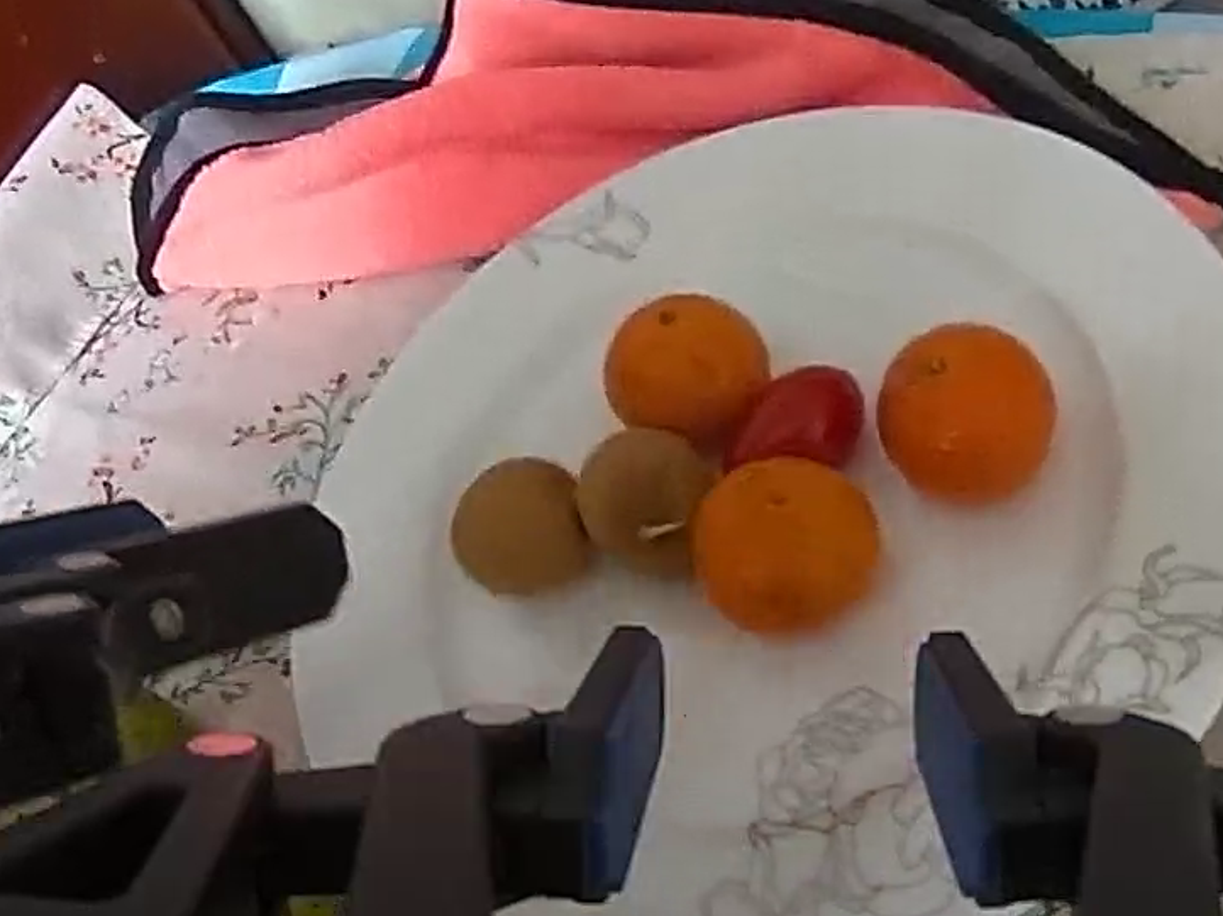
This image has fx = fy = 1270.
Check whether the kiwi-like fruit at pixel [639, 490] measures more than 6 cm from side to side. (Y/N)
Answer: N
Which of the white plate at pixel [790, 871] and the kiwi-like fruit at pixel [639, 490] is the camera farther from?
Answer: The kiwi-like fruit is further.
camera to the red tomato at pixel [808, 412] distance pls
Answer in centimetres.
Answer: Looks like 23.7 cm.
